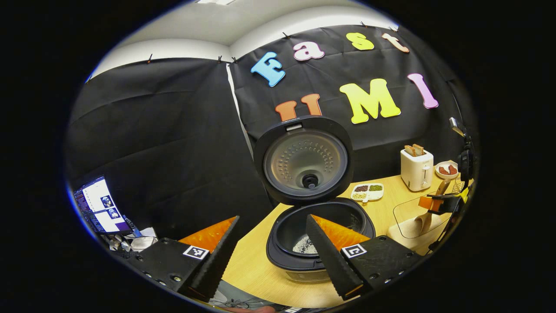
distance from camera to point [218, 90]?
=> Roughly 90.2 cm.
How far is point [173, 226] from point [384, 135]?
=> Around 145.8 cm.
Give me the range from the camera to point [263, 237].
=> 42.0 cm from the camera.
